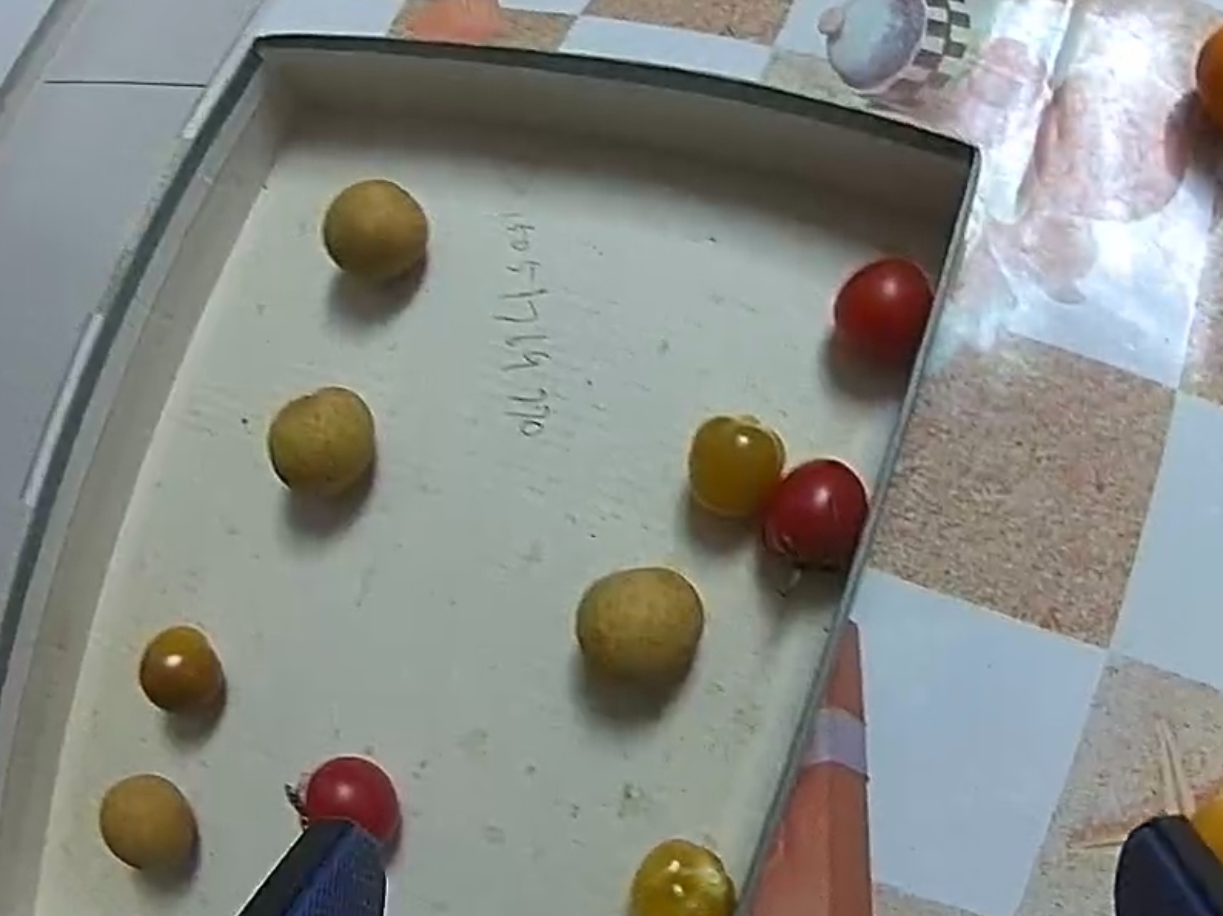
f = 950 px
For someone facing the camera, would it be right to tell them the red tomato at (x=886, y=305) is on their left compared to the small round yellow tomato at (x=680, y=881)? yes
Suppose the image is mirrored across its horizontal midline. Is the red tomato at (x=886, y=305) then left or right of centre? right
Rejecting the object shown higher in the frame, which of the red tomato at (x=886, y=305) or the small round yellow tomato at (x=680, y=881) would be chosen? the small round yellow tomato
